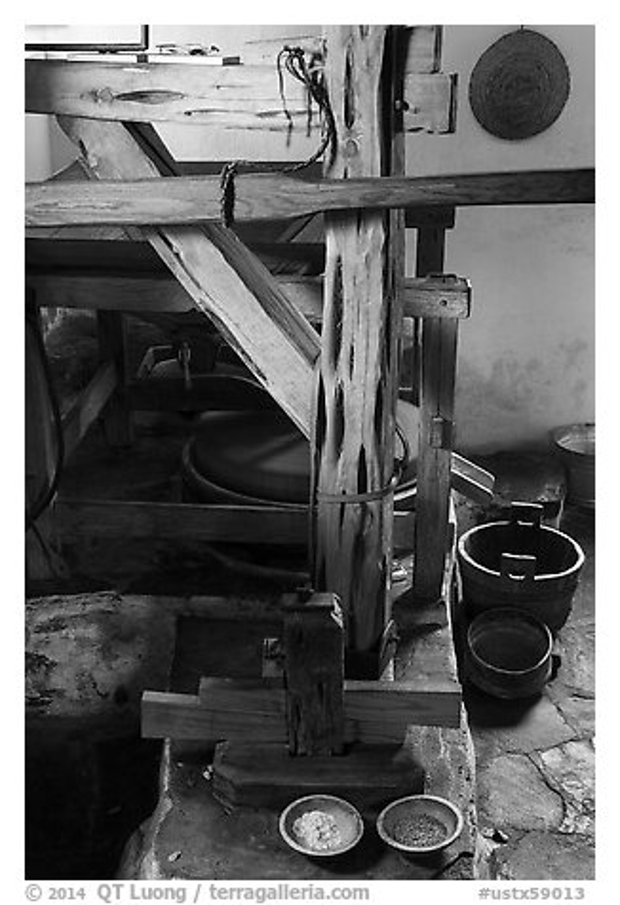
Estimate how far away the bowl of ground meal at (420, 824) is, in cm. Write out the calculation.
Opposite edges: (375, 824), (464, 824)
Actual size ≈ 29.4 cm
Size in pixels = 464 − 375 = 89 px
Focal length ≈ 980 px
Distance = focal length × actual size ÷ size in pixels = 980 × 29.4 ÷ 89 = 323.7 cm
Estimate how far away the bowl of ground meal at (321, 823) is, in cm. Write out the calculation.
Opposite edges: (278, 826), (364, 826)
Actual size ≈ 28.3 cm
Size in pixels = 364 − 278 = 86 px
Distance = focal length × actual size ÷ size in pixels = 980 × 28.3 ÷ 86 = 322.5 cm
